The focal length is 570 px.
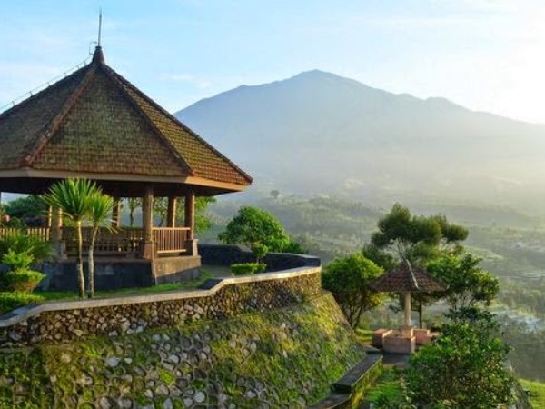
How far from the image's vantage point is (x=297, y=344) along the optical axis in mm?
14718

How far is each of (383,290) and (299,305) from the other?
15.7 feet

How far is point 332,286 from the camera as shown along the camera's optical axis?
2470 centimetres

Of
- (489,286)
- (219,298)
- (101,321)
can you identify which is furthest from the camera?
(489,286)

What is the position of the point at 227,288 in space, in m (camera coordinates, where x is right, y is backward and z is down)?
(-1.09, -13.87, 2.04)

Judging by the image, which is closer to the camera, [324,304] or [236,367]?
[236,367]

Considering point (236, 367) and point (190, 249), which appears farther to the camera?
point (190, 249)

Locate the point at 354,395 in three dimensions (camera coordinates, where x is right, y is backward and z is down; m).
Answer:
(2.08, -14.60, 4.85)

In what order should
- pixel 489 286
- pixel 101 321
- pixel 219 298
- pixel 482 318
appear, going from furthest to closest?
1. pixel 489 286
2. pixel 482 318
3. pixel 219 298
4. pixel 101 321

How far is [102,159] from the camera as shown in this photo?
15.3 metres

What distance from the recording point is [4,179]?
16.6 m

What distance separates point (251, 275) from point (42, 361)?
6.10m

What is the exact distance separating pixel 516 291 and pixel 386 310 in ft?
69.2

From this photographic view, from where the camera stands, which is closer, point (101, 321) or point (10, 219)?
point (101, 321)

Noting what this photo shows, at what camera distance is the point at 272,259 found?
76.3ft

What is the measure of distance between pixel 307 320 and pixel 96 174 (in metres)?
6.97

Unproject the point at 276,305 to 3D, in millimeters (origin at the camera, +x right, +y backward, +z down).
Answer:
(107, -15297, 2704)

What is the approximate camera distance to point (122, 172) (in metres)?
15.2

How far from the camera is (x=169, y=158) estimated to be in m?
16.2

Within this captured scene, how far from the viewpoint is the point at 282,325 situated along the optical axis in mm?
14762

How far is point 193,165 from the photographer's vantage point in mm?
17068

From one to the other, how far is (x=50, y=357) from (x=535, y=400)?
18.5m

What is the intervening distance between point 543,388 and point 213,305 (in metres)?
17.6
